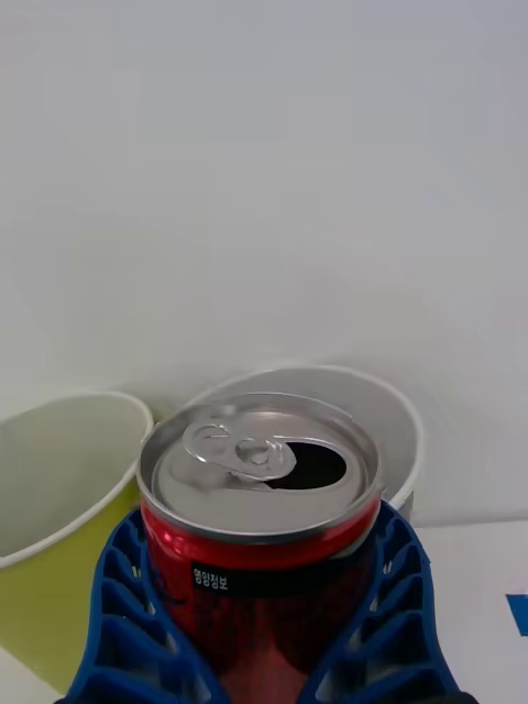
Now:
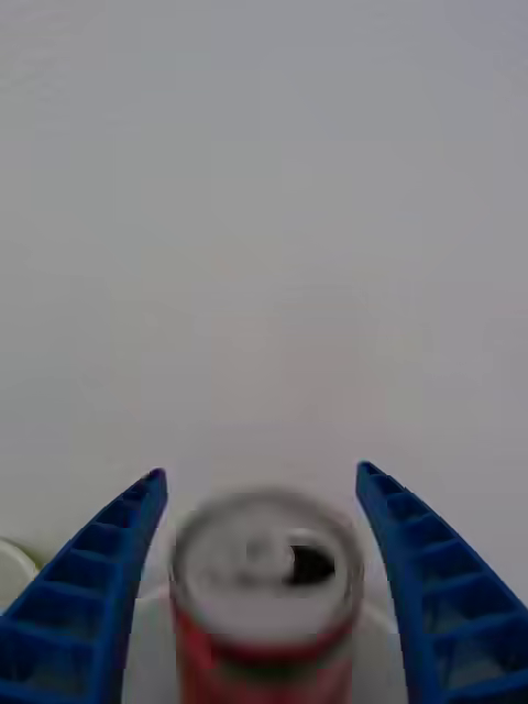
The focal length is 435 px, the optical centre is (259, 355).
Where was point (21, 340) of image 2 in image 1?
[99, 243]
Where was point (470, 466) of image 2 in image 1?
[388, 264]
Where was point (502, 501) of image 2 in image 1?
[412, 283]
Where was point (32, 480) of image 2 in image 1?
[118, 340]
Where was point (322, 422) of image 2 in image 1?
[294, 255]
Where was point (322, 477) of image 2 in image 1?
[301, 292]
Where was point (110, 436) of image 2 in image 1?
[165, 295]
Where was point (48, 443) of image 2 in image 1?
[126, 310]
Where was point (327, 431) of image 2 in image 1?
[297, 260]
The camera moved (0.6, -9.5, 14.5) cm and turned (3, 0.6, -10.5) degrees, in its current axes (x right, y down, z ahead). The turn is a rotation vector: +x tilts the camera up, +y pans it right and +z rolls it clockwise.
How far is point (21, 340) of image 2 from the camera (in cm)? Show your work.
Match in image 1: (99, 243)
Lens distortion: small
Without the rotation = (99, 243) rotated by (-3, -0.6, 10.5) degrees = (117, 239)
Shift in y = 239 - 340 = -101 px
Pixels from centre = 239 - 355 = -116 px
Depth = (focal length * move down - pixels from centre * move ahead) / shift = (435 * (-9.5) - (-116) * 14.5) / (-101) = (-4132.5 - (-1682)) / (-101) = -2450.5 / (-101) = 24.3 cm
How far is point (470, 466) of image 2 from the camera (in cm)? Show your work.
Match in image 1: (388, 264)
Lens distortion: small
Without the rotation = (388, 264) rotated by (-3, -0.6, 10.5) degrees = (394, 312)
Shift in y = 312 - 466 = -154 px
Pixels from centre = 312 - 355 = -43 px
Depth = (focal length * move down - pixels from centre * move ahead) / shift = (435 * (-9.5) - (-43) * 14.5) / (-154) = (-4132.5 - (-623.5)) / (-154) = -3509 / (-154) = 22.8 cm
